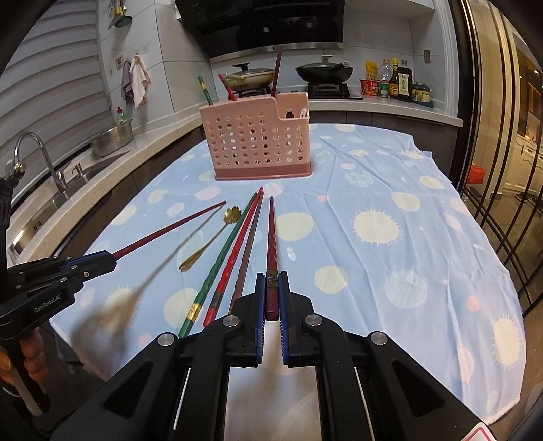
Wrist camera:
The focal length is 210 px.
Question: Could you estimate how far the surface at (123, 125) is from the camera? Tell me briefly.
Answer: About 29.2 inches from the camera.

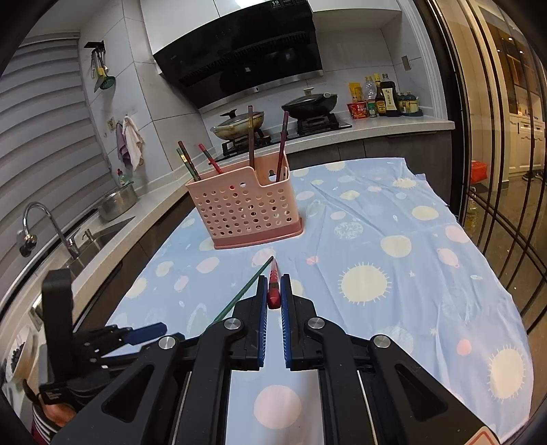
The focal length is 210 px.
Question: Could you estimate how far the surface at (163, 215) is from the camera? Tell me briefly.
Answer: About 28.2 inches from the camera.

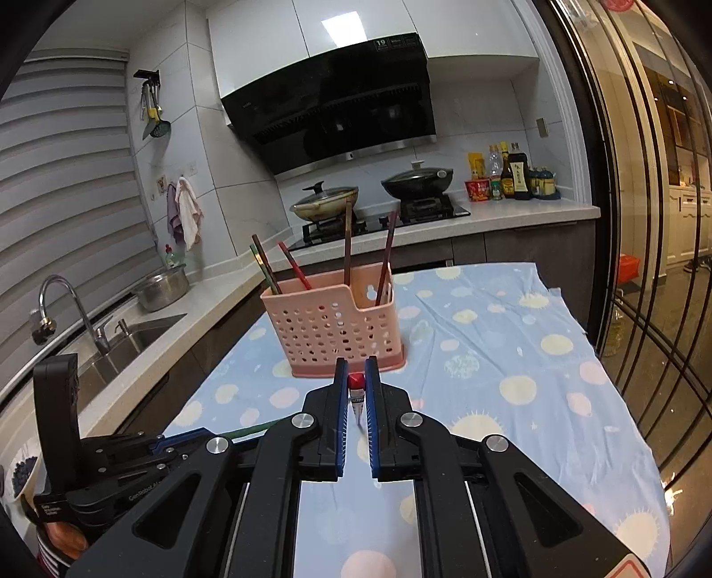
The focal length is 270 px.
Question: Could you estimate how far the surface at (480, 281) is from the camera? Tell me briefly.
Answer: About 22.7 inches from the camera.

